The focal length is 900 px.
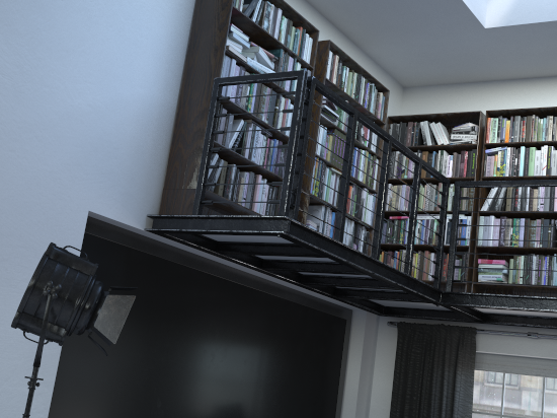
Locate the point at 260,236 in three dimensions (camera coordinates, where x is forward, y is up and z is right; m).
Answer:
(5.31, -0.16, -0.10)

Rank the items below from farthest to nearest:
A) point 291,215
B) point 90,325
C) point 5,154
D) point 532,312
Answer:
1. point 532,312
2. point 291,215
3. point 5,154
4. point 90,325

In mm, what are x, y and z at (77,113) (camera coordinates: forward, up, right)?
(4734, 508, -1065)

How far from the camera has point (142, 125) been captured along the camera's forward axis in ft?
17.0

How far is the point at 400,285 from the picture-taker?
5.91m

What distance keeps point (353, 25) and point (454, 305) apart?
7.58ft

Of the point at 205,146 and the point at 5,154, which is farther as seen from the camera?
the point at 205,146

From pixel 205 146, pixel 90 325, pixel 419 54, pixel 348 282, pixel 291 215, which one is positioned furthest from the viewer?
pixel 419 54

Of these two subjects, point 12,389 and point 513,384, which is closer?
point 12,389

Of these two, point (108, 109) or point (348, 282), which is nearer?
point (108, 109)

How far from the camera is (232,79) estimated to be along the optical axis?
5158 millimetres

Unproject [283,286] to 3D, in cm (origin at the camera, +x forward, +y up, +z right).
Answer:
(668, -57, 3)

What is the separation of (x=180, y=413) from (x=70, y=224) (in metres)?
1.61

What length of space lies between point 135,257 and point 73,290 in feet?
5.31

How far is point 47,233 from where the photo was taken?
456cm

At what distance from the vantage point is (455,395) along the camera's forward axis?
7.20m

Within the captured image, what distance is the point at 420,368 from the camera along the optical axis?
7.35 meters

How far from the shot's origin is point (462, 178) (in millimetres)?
7389

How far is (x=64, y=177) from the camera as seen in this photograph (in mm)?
4659

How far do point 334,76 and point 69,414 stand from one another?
3.09 meters

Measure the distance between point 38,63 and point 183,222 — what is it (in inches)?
47.5

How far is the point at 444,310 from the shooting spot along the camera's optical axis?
7409 mm

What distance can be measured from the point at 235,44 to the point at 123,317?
2.28 meters
